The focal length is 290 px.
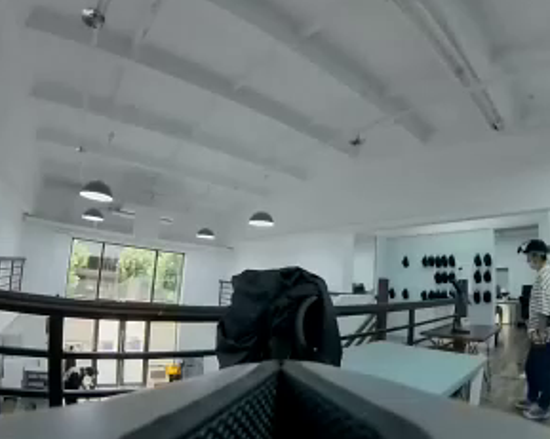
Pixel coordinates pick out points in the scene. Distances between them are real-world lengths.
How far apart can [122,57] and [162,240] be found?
4.63m

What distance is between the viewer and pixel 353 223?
533.7cm

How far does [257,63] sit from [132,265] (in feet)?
18.99

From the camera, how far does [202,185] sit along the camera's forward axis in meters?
6.79

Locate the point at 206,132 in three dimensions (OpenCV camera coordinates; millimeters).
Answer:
(-1242, -1574, 5005)

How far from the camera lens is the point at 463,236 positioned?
4.92 meters

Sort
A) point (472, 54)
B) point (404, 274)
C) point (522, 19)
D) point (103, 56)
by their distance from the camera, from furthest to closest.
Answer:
point (404, 274) > point (103, 56) > point (472, 54) > point (522, 19)

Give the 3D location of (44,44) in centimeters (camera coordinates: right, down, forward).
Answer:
(-283.4, -212.1, 266.9)

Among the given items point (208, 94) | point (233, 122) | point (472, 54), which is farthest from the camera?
point (233, 122)

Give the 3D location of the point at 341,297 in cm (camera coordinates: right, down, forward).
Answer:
(96.6, 114.3, 405.3)

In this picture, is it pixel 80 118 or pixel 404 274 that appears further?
pixel 404 274

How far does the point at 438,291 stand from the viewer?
5082mm

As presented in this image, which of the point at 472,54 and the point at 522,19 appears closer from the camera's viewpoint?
the point at 522,19

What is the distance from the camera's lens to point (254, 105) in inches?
154.90

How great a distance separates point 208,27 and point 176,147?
2911mm

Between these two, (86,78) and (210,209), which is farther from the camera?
(210,209)

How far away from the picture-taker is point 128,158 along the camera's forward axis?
533.0 centimetres

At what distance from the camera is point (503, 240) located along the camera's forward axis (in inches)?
183.26

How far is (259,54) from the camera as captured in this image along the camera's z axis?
308.6 centimetres

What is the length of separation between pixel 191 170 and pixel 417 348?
5397 mm

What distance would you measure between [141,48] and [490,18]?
12.159 feet

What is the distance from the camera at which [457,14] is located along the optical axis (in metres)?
1.86

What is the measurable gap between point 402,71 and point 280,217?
14.425ft
